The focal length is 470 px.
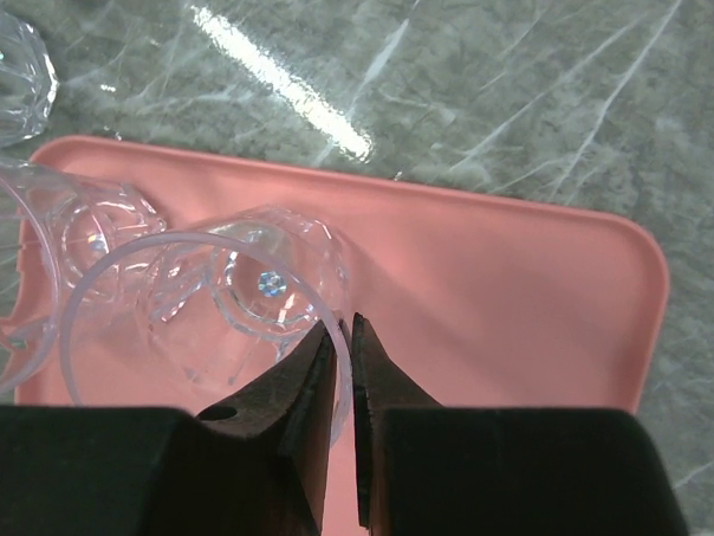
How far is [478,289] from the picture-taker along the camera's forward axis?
0.221 meters

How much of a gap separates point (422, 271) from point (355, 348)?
0.380 ft

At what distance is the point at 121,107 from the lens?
225 mm

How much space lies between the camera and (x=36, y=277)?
9.40 inches

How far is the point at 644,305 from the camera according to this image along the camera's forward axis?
212 millimetres

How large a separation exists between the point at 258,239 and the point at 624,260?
0.171 m

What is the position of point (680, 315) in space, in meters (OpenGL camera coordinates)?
(0.154, -0.023, -0.218)

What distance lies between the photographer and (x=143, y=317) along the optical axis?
0.238 metres

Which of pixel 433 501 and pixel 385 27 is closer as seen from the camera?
pixel 433 501

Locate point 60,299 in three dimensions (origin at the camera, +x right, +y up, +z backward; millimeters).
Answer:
(-152, -16, -238)

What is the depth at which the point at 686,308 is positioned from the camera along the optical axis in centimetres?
21.7

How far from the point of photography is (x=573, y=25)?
201 millimetres

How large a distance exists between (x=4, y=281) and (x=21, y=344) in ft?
0.116

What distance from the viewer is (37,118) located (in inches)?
9.02

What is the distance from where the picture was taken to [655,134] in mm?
205

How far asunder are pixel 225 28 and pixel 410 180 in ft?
0.363

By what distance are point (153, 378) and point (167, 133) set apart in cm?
12.6

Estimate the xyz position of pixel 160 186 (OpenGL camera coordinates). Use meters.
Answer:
(-0.096, 0.040, -0.227)

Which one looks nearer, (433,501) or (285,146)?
(433,501)

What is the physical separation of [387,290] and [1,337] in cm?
20.8

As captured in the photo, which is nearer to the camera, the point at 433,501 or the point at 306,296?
the point at 433,501
